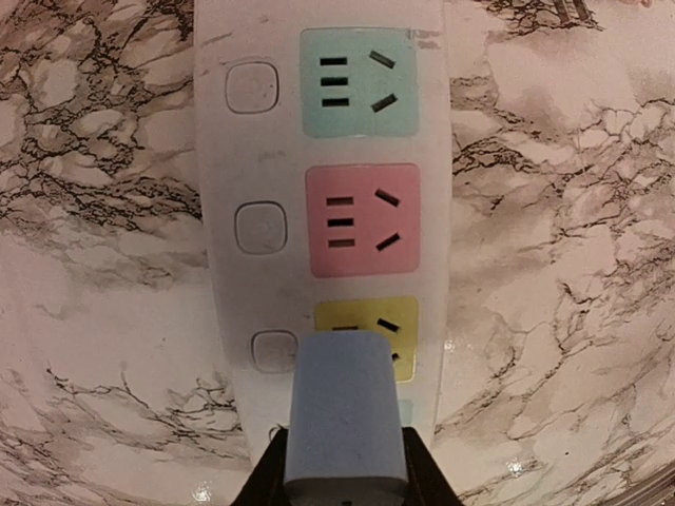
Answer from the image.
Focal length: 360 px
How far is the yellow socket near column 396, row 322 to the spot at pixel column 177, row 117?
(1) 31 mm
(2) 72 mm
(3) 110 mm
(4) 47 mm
3
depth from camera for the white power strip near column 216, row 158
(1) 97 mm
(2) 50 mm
1
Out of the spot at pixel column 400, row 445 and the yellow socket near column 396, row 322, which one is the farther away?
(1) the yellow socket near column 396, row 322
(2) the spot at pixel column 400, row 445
1
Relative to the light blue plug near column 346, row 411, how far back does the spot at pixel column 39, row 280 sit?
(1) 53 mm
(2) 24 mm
1
